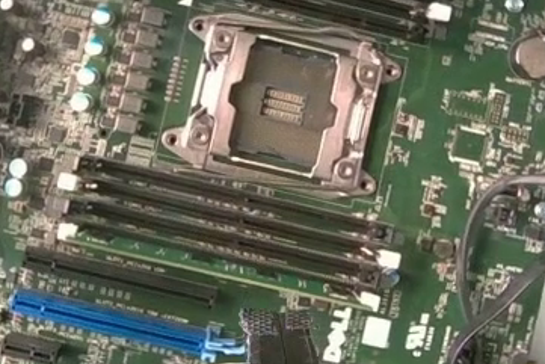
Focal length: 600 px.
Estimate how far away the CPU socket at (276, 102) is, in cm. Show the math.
Real span ≈ 8.5 cm
Endpoints: (195, 84), (370, 123)
Span in the image = √((370 - 195)² + (123 - 84)²) = 179 px
Depth = focal length · real span / span in the image = 600 · 8.5 / 179 = 28.5 cm
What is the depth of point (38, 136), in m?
0.28
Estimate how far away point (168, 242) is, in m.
0.28
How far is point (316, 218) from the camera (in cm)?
28.1
